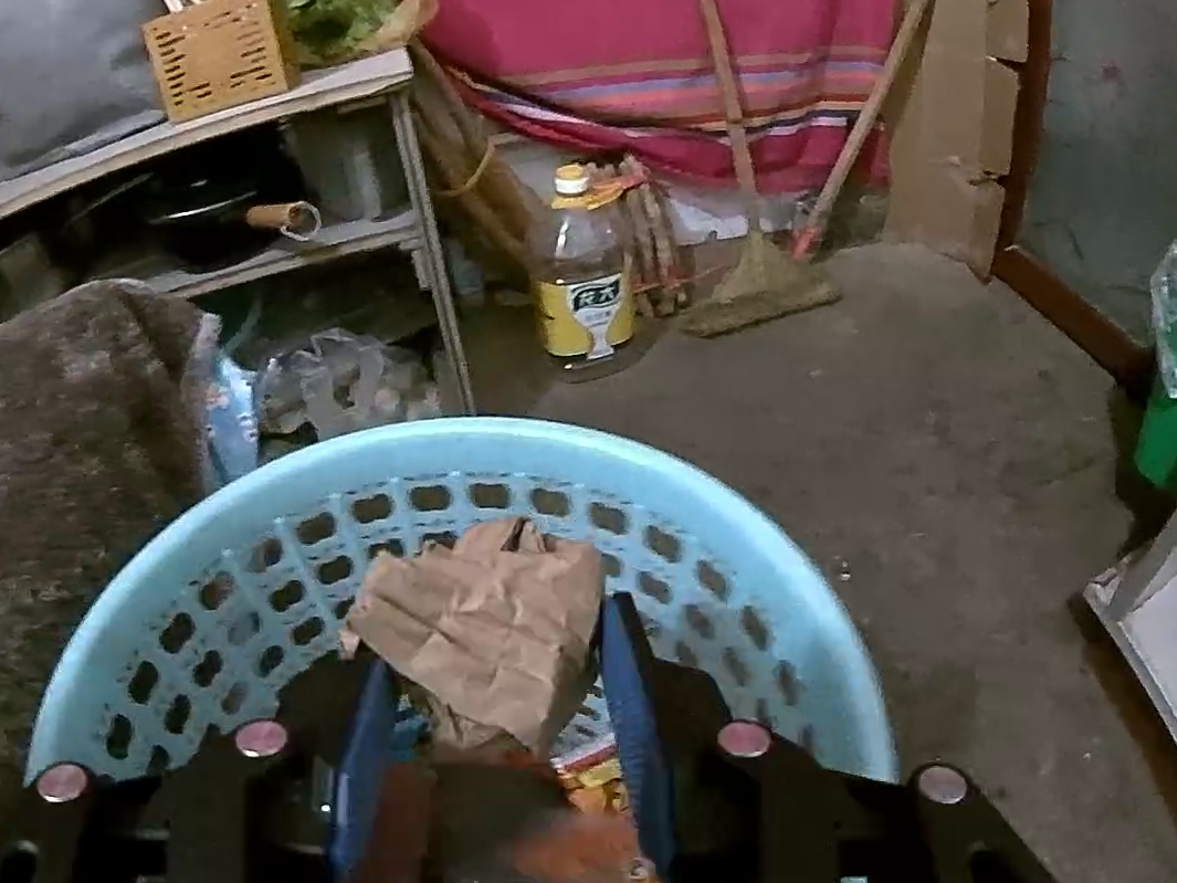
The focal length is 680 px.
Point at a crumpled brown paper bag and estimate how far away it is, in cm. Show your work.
Location: (486, 638)
Opposite edges: (346, 618), (593, 651)
Span in pixels = √((593 - 346)² + (651 - 618)²) = 249 px
True span ≈ 4.3 cm
Depth = focal length · true span / span in pixels = 680 · 4.3 / 249 = 11.7 cm
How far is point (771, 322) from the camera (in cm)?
115.3
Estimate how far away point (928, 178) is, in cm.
119.8
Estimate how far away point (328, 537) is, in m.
0.263
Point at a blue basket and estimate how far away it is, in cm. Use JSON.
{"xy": [774, 549], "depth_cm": 19.2}
